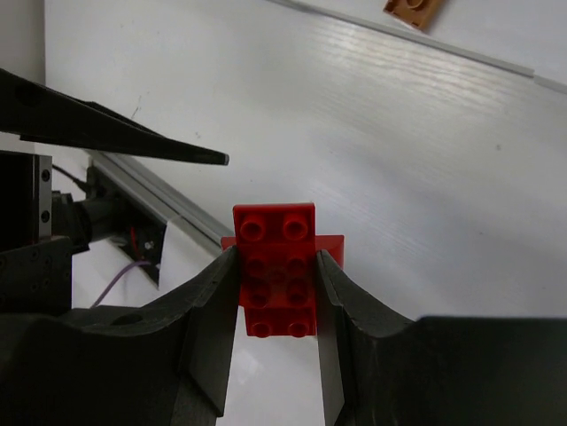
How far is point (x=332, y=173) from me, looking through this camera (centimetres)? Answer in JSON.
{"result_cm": 31.6}

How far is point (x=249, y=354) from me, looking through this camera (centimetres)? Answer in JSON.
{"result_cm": 43.2}

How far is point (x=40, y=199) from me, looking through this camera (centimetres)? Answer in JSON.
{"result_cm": 16.5}

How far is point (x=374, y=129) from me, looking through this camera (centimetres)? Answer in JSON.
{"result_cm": 28.5}

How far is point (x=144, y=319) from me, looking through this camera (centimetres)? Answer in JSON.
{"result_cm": 7.4}

